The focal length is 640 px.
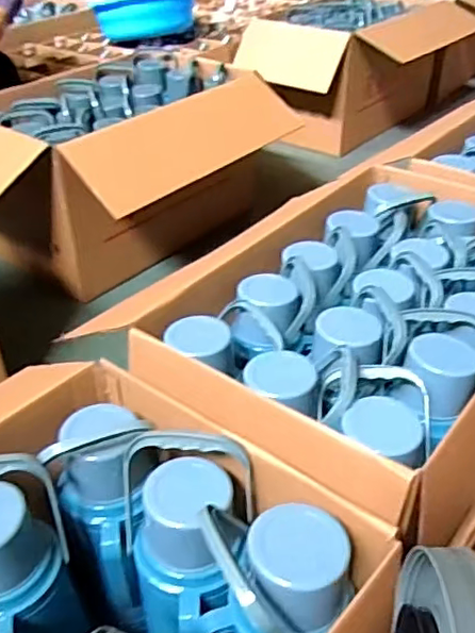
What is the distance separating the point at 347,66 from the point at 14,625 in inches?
74.14

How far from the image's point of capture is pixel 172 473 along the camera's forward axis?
2.062 ft

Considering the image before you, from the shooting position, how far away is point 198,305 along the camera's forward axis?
0.971 metres

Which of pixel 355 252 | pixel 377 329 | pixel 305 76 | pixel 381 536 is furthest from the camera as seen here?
pixel 305 76

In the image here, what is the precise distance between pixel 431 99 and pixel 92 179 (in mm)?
1714

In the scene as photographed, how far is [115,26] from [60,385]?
5.806 ft

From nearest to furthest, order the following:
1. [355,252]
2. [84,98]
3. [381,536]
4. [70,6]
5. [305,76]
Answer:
1. [381,536]
2. [355,252]
3. [84,98]
4. [305,76]
5. [70,6]

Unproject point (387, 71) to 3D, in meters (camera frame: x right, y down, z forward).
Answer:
(0.498, -0.814, 2.170)

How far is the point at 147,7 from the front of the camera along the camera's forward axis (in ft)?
6.948

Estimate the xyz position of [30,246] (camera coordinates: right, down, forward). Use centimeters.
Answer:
(-52.8, -17.8, 161.9)

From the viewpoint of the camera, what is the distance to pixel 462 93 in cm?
266.3

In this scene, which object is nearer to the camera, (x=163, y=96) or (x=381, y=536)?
(x=381, y=536)

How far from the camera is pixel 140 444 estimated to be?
2.156 ft

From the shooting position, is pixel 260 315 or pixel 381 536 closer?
pixel 381 536

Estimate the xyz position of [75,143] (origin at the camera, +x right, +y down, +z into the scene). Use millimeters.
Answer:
(-336, -358, 1326)

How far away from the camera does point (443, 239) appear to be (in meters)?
1.040

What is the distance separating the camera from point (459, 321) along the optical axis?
844 mm

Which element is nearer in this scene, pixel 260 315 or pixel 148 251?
pixel 260 315

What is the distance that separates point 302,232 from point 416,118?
1.705 meters

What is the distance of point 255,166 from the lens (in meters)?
1.833

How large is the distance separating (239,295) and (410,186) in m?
0.439

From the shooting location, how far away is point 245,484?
2.170ft

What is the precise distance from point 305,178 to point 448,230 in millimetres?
922
